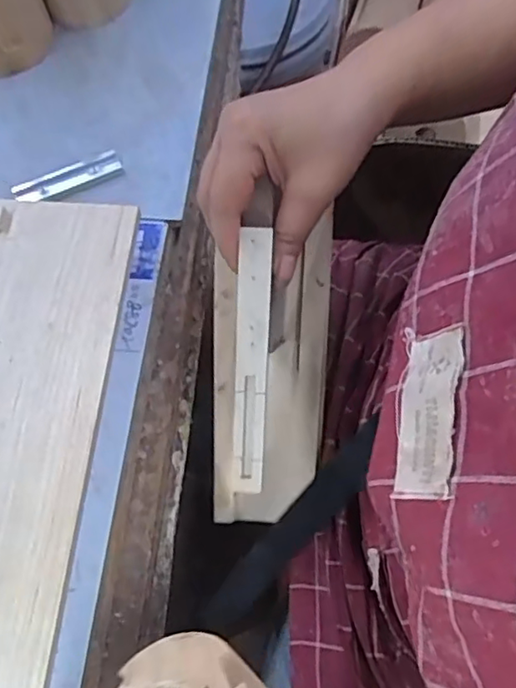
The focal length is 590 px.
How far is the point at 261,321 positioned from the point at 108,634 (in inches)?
8.10

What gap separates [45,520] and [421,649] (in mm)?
210

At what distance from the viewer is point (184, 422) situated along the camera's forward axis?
419mm

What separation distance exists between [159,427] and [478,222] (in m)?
0.244

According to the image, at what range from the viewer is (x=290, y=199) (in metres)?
0.320

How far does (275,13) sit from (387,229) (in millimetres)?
582

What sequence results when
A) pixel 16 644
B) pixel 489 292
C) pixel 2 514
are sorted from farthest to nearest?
1. pixel 2 514
2. pixel 16 644
3. pixel 489 292

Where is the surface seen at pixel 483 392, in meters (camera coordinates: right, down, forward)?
(0.078, 0.018, 0.203)

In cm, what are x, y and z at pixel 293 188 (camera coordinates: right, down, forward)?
(1.8, -7.6, 31.7)

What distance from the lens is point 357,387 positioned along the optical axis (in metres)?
0.424

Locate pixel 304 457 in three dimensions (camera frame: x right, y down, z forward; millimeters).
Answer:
(32, 81, 405)

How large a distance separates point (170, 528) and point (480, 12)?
342 mm

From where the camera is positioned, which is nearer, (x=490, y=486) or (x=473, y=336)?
(x=490, y=486)

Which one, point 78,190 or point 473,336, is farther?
point 78,190

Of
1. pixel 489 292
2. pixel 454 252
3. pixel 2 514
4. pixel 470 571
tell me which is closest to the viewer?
pixel 470 571

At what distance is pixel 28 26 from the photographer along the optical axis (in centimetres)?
49.7

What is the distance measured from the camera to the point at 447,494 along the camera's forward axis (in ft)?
0.658

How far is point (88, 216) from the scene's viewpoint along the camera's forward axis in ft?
1.342

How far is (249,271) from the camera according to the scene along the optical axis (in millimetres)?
330

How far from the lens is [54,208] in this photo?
413 mm

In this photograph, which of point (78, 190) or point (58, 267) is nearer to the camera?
point (58, 267)

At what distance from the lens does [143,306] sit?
41.3cm

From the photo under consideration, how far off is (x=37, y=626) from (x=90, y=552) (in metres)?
0.055
